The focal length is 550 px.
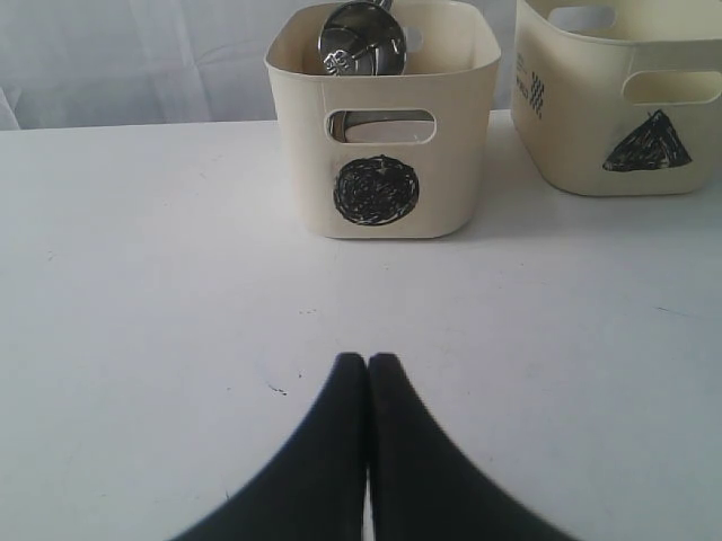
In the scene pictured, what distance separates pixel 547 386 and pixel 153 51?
642mm

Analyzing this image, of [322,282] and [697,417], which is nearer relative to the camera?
[697,417]

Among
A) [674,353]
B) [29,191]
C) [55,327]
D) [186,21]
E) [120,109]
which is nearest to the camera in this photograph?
[674,353]

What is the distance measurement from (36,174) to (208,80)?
0.816ft

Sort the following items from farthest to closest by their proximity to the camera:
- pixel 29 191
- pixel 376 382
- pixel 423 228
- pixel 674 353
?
pixel 29 191, pixel 423 228, pixel 674 353, pixel 376 382

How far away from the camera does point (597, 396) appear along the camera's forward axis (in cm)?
32.7

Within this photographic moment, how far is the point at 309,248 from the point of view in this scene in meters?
0.465

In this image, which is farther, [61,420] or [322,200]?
[322,200]

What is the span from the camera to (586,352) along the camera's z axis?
1.168 feet

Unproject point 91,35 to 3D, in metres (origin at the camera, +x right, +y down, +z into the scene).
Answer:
(-0.342, -0.269, 0.718)

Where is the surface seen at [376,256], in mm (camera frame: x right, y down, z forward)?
(14, 9, 452)

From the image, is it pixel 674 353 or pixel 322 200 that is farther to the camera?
pixel 322 200

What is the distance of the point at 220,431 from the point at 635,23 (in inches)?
23.58

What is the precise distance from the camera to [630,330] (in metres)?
0.370

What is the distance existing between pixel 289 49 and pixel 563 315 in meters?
0.318

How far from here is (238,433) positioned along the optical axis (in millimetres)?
315

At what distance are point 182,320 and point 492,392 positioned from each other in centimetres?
21.8

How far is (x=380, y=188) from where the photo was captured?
0.431 m

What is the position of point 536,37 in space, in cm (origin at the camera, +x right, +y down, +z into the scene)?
(16.4, -19.2, 51.8)

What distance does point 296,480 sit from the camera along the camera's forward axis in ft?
0.234

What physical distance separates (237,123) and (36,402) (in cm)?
43.6

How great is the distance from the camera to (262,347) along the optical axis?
37.0 centimetres

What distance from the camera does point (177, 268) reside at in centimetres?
44.9
